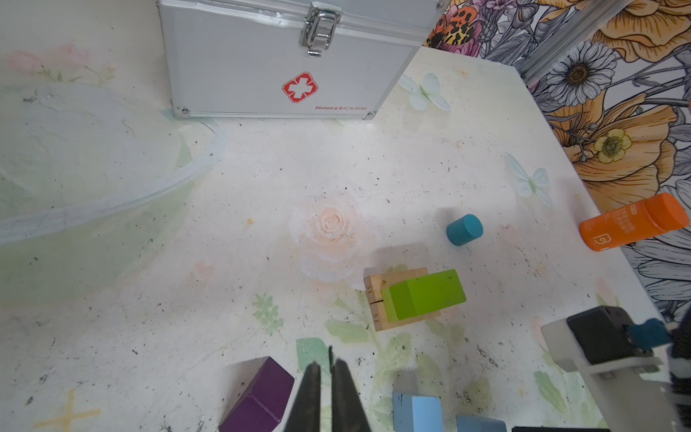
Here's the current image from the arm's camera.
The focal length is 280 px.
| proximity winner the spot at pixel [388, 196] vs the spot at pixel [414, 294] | The spot at pixel [414, 294] |
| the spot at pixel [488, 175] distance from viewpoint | 469 millimetres |
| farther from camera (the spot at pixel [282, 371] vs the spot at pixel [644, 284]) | The spot at pixel [644, 284] |
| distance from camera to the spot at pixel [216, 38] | 225 millimetres |
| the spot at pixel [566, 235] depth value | 492 millimetres |
